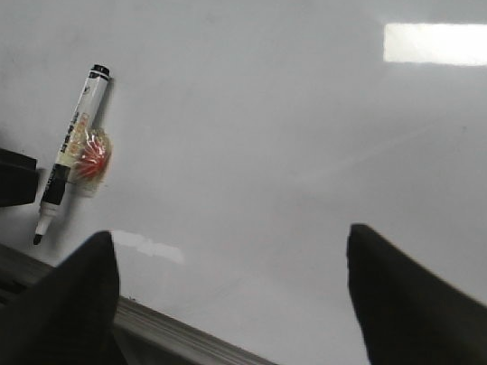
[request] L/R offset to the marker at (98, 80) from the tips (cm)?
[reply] 10.3 cm left
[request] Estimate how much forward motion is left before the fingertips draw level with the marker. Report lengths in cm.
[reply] 24.4 cm
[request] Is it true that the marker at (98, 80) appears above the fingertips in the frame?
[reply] yes
